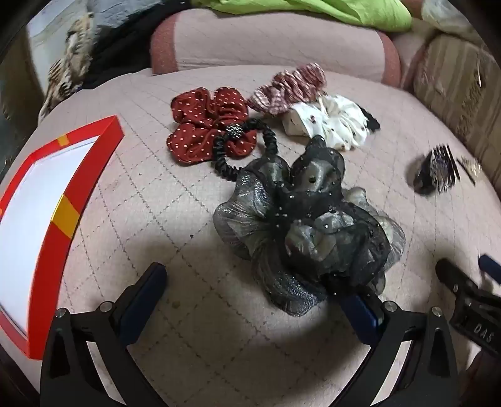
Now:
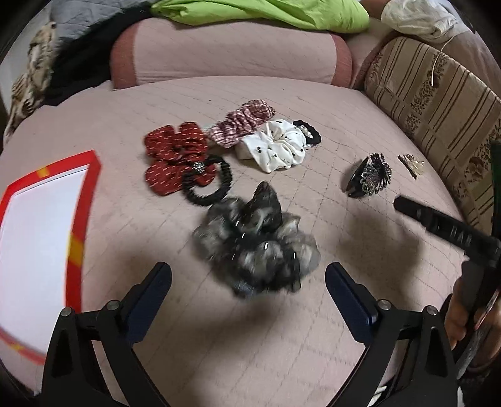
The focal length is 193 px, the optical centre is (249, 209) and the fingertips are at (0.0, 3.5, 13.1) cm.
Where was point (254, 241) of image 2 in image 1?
[311, 209]
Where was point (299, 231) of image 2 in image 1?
[370, 206]
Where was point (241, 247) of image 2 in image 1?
[289, 220]
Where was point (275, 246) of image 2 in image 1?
[345, 215]
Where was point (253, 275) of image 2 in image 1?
[316, 260]
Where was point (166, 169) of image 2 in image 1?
[193, 131]
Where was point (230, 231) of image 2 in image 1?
[270, 202]
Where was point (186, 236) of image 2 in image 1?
[206, 215]
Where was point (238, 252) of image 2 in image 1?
[282, 231]
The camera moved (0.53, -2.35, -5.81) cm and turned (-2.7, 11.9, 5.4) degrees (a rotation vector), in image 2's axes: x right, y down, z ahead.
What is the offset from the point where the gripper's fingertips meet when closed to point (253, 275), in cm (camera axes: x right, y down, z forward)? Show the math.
Match in image 1: (316, 260)
Lens distortion: too large to triangulate
Depth by eye ≈ 12.5 cm
Right of the camera = (x − centre x) × depth / focal length = (253 − 249) × 12.5 / 193 = 0.3 cm
Down from the camera = (y − centre y) × depth / focal length = (275 − 209) × 12.5 / 193 = 4.3 cm
Offset = (right, down, depth) − fingertips = (0.3, 4.3, 12.5) − (0.0, 3.5, 13.1) = (0.3, 0.8, -0.6) cm
Would closing now pinch that exact spot? yes
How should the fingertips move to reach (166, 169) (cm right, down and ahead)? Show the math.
Match in image 1: (193, 131)
Lens distortion: small
Corrected for the turn = (193, 131) rotated by (2.7, -11.9, -5.4) degrees = (136, 121)
Shift in y = 121 − 169 = -48 px
Pixels from centre = 121 − 209 = -88 px
Depth = (focal length × move down − pixels from centre × move ahead) / shift = (193 × (-2.35) − (-88) × (-5.81)) / (-48) = (-453.55 − 511.28) / (-48) = -964.83 / (-48) = 20.1 cm
Right of the camera ≈ -9.4 cm
Down from the camera ≈ -4.6 cm
Offset = (right, down, depth) − fingertips = (-9.4, -4.6, 20.1) − (0.0, 3.5, 13.1) = (-9.4, -8.1, 7.0) cm
Would closing now pinch that exact spot? no
